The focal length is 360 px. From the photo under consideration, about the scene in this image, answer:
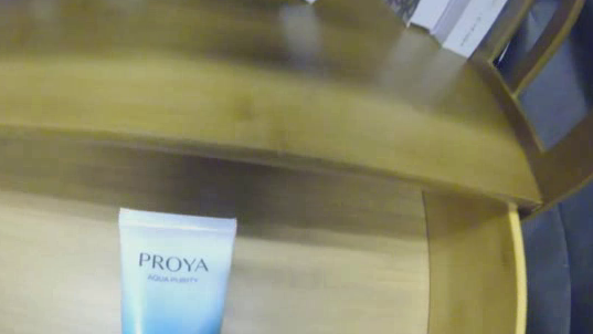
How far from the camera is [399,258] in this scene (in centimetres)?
27.4

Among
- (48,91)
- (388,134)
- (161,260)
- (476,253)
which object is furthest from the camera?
(476,253)

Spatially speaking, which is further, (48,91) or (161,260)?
(48,91)

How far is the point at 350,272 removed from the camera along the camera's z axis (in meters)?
0.253

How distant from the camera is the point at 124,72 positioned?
0.553ft

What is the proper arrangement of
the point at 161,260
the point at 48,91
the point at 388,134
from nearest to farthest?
the point at 161,260 → the point at 48,91 → the point at 388,134

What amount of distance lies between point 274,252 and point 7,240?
19.5 centimetres

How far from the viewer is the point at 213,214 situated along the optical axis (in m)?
0.244

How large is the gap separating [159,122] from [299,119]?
7.0cm

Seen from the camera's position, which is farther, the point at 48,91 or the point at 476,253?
the point at 476,253

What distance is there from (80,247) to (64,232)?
0.017m

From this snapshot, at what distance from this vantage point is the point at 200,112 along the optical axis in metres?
0.166

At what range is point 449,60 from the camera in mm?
291

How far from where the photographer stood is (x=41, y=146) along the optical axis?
23.1 cm

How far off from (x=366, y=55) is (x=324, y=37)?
0.033 metres

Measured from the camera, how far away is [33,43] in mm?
167

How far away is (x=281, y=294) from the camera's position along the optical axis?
228mm

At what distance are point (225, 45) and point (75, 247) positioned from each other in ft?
0.600

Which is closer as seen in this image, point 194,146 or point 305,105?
point 194,146

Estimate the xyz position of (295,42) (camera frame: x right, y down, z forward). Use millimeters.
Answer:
(5, -95, 226)

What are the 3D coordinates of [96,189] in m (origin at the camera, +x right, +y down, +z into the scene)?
(-0.143, 0.017, 0.227)

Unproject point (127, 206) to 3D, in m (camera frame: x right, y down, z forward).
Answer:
(-0.118, 0.031, 0.228)

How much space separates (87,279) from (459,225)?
0.282 metres
